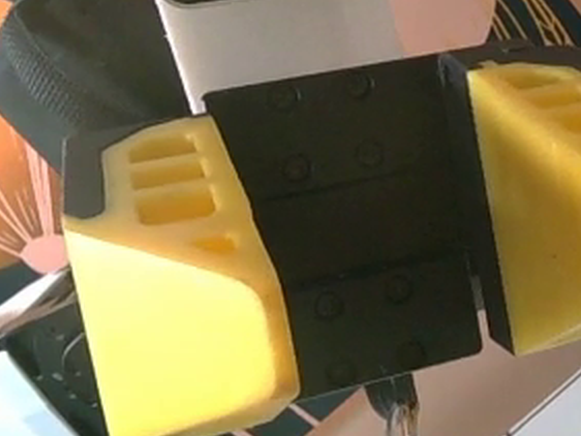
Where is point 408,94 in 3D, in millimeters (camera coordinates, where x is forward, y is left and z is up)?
(174, -26, 27)

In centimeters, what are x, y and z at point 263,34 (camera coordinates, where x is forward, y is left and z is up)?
(17.7, 0.5, 4.0)

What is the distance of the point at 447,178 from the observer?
0.586ft

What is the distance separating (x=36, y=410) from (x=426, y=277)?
0.601 feet

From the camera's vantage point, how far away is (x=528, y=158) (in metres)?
0.13

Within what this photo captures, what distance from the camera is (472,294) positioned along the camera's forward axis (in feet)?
0.59

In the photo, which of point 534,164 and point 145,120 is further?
point 145,120

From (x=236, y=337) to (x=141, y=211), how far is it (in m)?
0.03

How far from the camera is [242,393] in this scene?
3.95 inches

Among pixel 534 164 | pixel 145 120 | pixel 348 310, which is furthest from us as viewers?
pixel 145 120

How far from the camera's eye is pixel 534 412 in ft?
2.49

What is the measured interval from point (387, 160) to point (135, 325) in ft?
0.27

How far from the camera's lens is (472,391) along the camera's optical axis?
80.3 cm

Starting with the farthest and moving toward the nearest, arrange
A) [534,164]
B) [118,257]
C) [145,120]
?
[145,120]
[534,164]
[118,257]

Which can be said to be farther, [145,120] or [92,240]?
[145,120]

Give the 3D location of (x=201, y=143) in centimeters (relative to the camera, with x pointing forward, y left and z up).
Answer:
(14.2, 1.5, 1.3)

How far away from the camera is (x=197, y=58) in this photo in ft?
0.58

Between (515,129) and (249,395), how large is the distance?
0.07m

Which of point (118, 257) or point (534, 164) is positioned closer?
point (118, 257)

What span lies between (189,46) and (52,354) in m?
0.15

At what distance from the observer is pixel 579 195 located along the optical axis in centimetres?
11.6

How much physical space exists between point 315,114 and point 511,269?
52 millimetres

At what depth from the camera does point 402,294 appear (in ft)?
0.59
